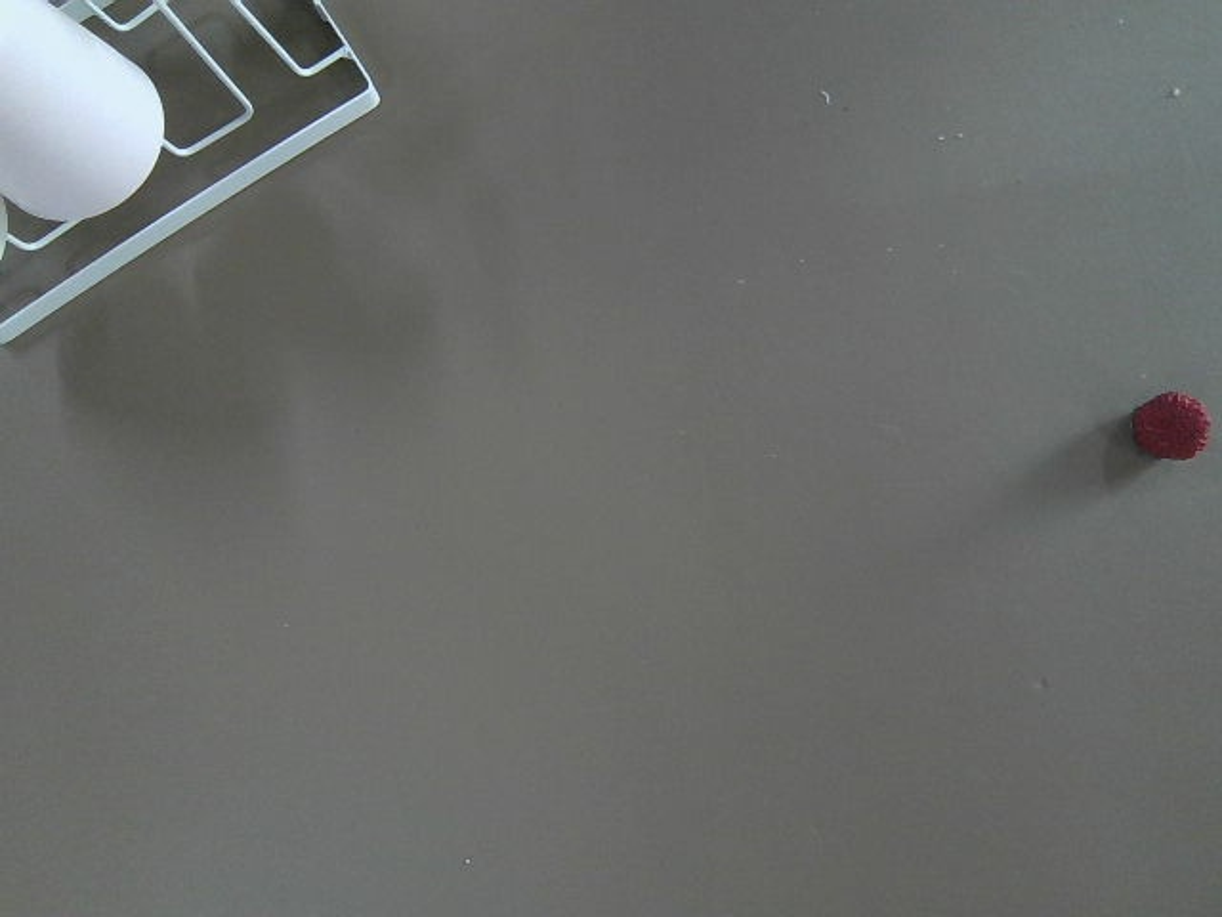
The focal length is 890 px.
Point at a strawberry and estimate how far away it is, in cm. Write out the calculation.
Position in the image: (1171, 426)
Endpoints: (1168, 392), (1168, 459)
Span in pixels = 459 - 392 = 67 px
Physical span: about 3.1 cm
Depth = focal length * physical span / span in pixels = 890 * 3.1 / 67 = 41.2 cm
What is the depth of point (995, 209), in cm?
43.7
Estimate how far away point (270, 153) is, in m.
0.438
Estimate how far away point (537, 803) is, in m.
0.408
